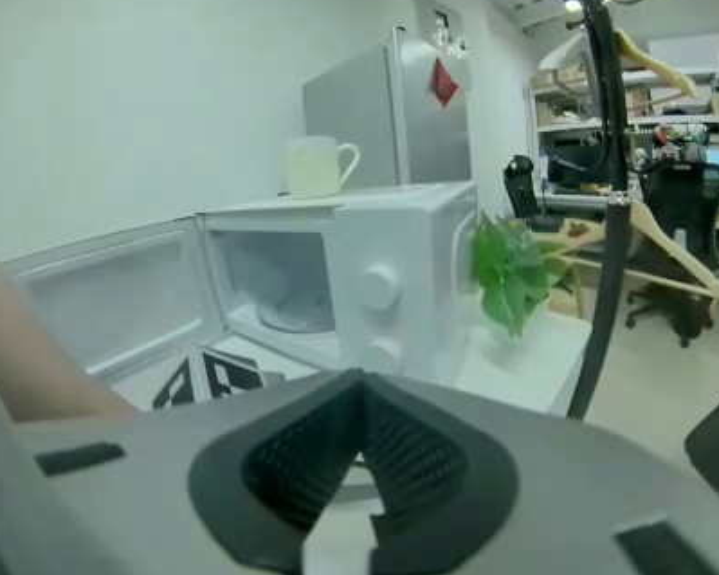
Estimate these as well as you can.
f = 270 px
Prompt: How far would I have to move to get from the surface at (539, 348) to the surface at (190, 328) in a straight line? Use millimeters. Roughly is fine.
Response: 603

Prompt: Is the surface at (539, 348) farther from the camera than the surface at (498, 305), or is it the other way around?
Response: surface at (539, 348)

Prompt: Say the depth of the surface at (166, 199). Use millimeters. Roughly is fine.
Response: 893

